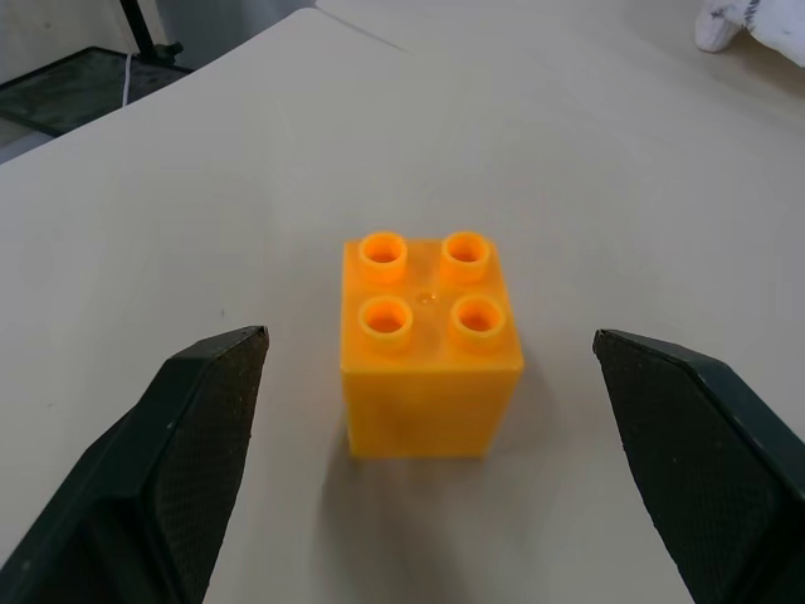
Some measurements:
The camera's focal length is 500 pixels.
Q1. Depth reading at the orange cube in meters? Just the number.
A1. 0.093

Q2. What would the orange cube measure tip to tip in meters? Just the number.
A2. 0.050

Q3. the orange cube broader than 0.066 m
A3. Nope

